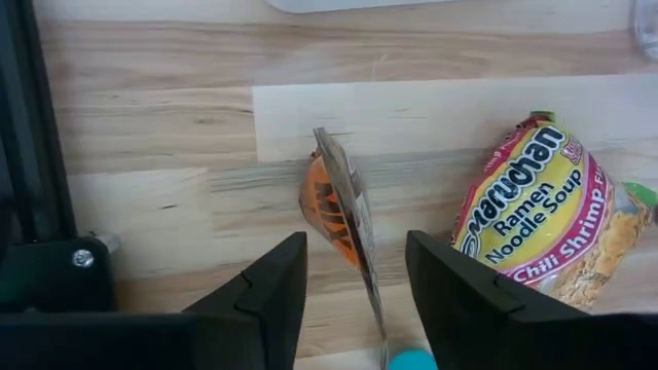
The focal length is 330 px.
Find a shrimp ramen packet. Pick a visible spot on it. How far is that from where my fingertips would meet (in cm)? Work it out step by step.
Where the fingertips would meet: pixel (361, 246), depth ~ 11.0 cm
Shrimp ramen packet: pixel (553, 221), depth ~ 18.4 cm
Ahead = object depth - fingertip depth = 18.4 - 11.0 = 7.4 cm
Right of the fingertips ~ 11.4 cm
Down from the fingertips ~ -0.1 cm
Straight-line distance = sqrt(ahead**2 + right**2 + down**2) = sqrt(7.4**2 + 11.4**2 + (-0.1)**2) = 13.6 cm
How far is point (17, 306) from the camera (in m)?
0.16
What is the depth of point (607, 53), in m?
0.22
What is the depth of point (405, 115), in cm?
20.8
